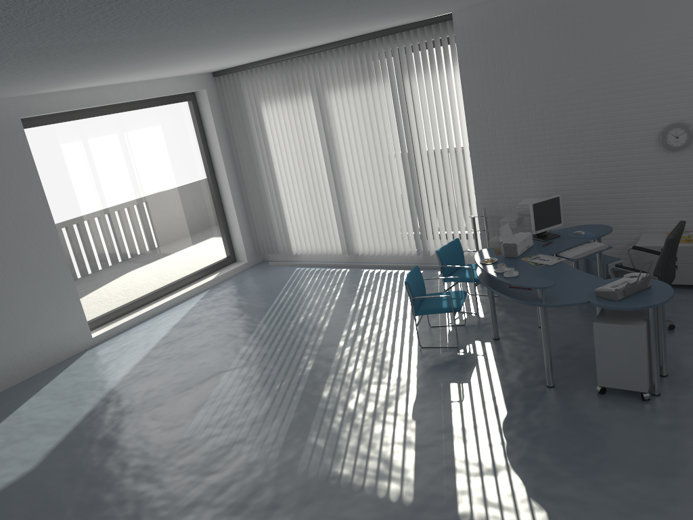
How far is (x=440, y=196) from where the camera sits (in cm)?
857

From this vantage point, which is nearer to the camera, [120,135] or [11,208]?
[11,208]

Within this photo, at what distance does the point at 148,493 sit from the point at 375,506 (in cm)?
179

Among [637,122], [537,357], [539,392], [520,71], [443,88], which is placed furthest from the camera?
[443,88]

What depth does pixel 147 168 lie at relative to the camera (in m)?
8.92

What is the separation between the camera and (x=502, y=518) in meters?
3.60

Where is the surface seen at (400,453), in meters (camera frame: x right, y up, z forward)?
(0.39, -1.42, 4.40)

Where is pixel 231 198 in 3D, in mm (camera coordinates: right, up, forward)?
(-1885, 1018, 9864)

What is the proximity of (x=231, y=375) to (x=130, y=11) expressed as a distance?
3944mm

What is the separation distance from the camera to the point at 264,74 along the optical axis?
891 centimetres

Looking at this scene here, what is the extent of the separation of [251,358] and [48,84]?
11.9 ft

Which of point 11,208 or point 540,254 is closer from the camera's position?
point 540,254

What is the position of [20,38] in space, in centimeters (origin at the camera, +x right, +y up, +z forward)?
(-182, 124, 335)

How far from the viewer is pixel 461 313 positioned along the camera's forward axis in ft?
21.9

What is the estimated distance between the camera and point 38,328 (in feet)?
23.9

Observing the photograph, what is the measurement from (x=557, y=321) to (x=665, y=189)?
1.90 meters

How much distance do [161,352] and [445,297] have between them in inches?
137

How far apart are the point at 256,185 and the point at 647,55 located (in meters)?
5.91

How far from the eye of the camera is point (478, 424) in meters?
4.56

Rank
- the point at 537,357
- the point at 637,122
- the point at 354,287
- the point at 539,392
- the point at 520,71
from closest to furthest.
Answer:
the point at 539,392
the point at 537,357
the point at 637,122
the point at 520,71
the point at 354,287

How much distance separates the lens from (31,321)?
723cm

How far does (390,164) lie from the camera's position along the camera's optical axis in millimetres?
8196

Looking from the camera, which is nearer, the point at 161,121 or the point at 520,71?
the point at 520,71
